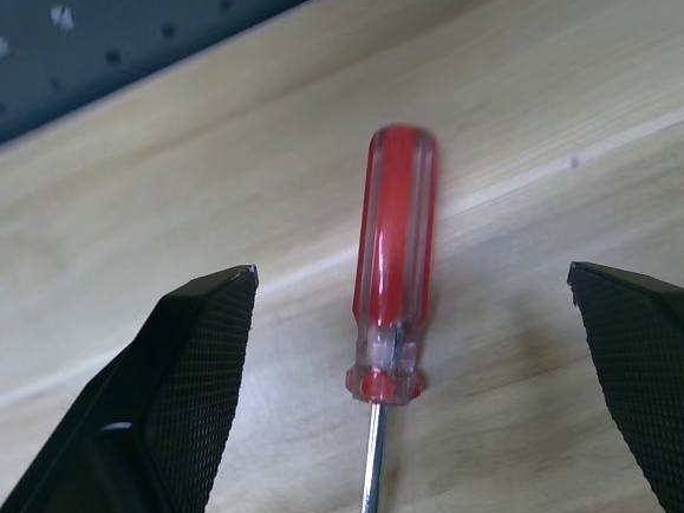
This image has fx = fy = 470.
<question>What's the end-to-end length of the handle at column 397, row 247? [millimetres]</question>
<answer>88 mm</answer>
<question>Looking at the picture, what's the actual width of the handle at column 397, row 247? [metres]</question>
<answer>0.023 m</answer>
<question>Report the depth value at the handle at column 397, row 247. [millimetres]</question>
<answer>145 mm</answer>
